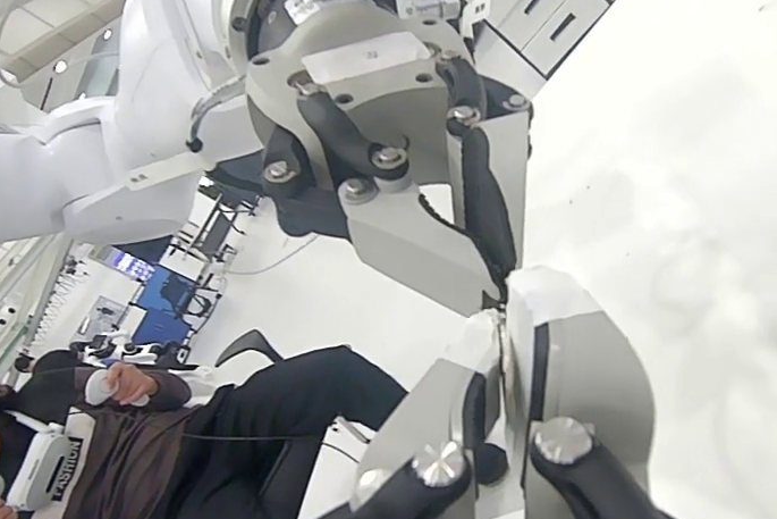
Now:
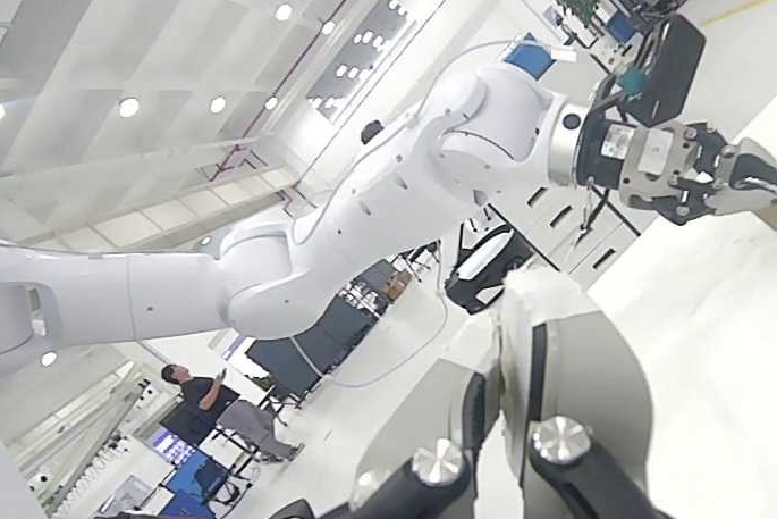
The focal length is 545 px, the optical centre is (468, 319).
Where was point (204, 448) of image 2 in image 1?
[165, 263]
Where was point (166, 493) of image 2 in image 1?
[138, 310]
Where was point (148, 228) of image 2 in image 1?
[36, 27]
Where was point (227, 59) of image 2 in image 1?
out of view
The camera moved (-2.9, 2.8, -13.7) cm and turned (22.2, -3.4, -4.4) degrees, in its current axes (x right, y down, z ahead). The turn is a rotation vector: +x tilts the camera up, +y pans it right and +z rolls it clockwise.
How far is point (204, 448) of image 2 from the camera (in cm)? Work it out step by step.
In image 1: (165, 263)
Lens distortion: too large to triangulate
Estimated depth ≈ 497.1 cm
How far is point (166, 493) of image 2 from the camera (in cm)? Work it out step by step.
In image 1: (138, 310)
Lens distortion: too large to triangulate
Estimated depth ≈ 483.6 cm
